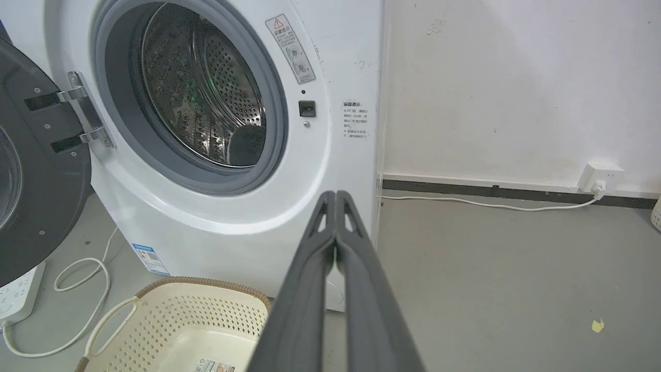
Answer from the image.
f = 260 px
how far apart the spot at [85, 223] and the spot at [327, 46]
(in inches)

Straight line: 46.9 in.

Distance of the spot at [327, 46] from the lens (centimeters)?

27.9 cm from the camera.

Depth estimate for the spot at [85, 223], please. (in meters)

Approximately 0.946 m.

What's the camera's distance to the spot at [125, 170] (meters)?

I'd estimate 0.510 m.

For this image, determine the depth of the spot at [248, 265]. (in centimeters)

The depth is 55.0 cm.

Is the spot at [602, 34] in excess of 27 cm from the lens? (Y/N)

Y

